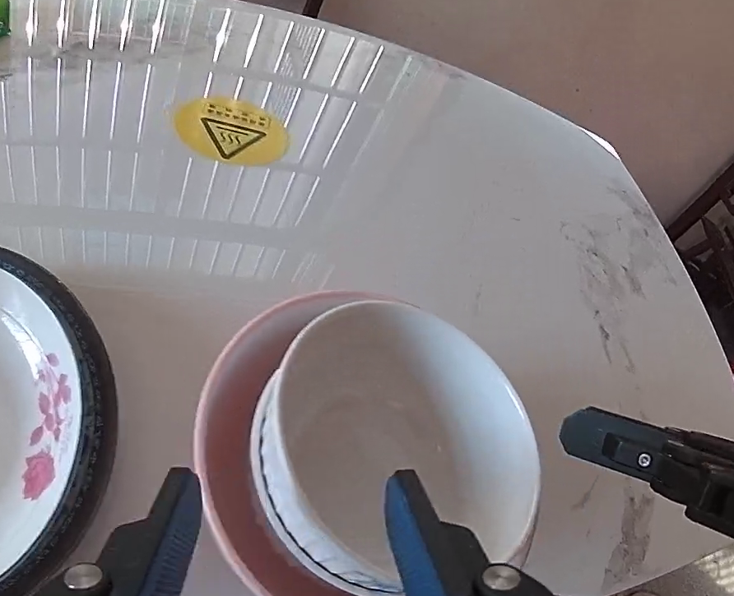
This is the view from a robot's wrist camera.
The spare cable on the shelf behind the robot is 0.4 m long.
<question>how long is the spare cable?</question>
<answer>The spare cable is 0.4 m long.</answer>
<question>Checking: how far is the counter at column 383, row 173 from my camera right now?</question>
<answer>roughly 447 mm</answer>
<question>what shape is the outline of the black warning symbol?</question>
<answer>upside-down triangle</answer>
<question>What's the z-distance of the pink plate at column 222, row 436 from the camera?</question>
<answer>roughly 160 mm</answer>
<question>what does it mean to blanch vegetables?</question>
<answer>boil briefly, then chill in ice water</answer>
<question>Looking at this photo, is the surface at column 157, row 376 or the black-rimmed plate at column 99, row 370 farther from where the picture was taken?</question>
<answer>the surface at column 157, row 376</answer>
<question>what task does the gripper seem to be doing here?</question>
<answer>It seems to be stacking bowls inside one another.</answer>
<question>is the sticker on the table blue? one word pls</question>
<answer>No</answer>
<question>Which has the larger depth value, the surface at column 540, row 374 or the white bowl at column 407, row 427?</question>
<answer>the surface at column 540, row 374</answer>
